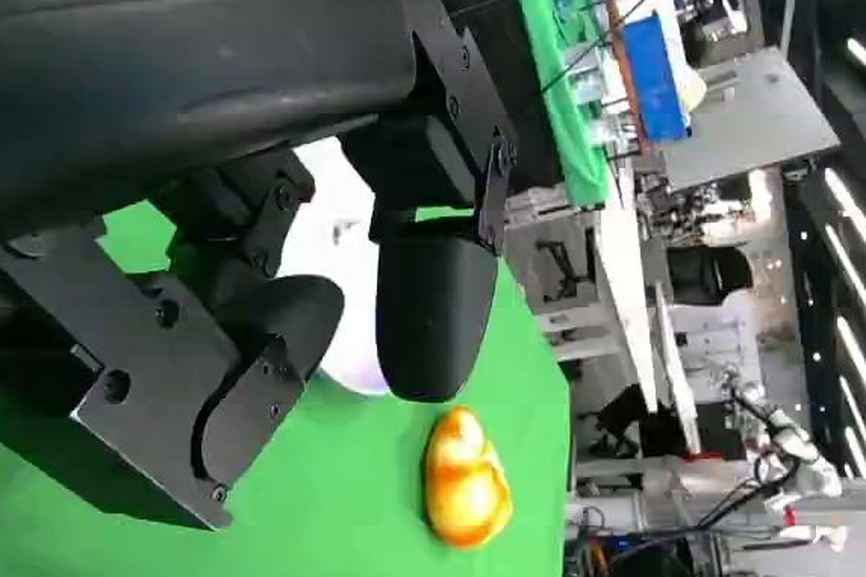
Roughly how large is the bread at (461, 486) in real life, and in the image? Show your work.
True size ≈ 9.6 cm
Edges: (436, 422), (484, 542)
Size in pixels = √((484 − 436)² + (542 − 422)²) = 129 px
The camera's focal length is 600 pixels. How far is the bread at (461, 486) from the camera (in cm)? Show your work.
Depth = focal length × true size / size in pixels = 600 × 9.6 / 129 = 44.7 cm
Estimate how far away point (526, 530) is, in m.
0.61
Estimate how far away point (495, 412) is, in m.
0.61
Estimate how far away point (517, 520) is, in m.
0.59
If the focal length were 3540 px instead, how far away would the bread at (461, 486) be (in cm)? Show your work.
Depth = focal length × true size / size in pixels = 3540 × 9.6 / 129 = 263.4 cm
